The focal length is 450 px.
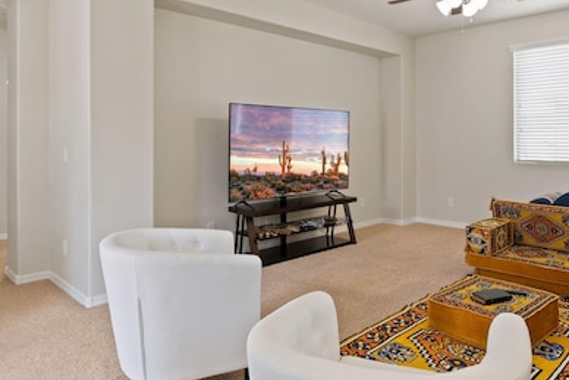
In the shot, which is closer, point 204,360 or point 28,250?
point 204,360

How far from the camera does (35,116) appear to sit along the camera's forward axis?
4.15m

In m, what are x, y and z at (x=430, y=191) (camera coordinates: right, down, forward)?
(2.08, 0.02, 6.22)

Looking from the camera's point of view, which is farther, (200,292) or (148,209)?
(148,209)

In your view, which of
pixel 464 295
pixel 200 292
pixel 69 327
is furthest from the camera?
pixel 69 327

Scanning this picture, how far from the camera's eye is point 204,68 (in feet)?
15.1

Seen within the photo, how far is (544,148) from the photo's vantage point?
195 inches

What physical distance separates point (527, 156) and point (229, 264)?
14.4ft

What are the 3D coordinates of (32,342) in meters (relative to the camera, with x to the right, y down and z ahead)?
(-1.47, 0.89, 3.08)

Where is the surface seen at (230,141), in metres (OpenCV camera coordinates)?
(-0.50, -0.48, 4.49)

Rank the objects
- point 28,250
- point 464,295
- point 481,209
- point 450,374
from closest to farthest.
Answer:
point 450,374 < point 464,295 < point 28,250 < point 481,209

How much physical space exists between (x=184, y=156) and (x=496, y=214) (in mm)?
2978

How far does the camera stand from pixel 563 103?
4752 millimetres

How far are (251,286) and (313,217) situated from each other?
3199mm

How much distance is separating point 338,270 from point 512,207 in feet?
5.45

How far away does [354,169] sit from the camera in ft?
19.7

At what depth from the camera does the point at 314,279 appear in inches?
158

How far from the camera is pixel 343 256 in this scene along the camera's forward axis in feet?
15.5

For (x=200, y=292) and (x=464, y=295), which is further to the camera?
(x=464, y=295)

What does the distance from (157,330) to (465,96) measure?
16.1 ft

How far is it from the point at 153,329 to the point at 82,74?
218cm

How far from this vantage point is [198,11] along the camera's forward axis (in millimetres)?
4187

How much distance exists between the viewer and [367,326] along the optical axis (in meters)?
2.95
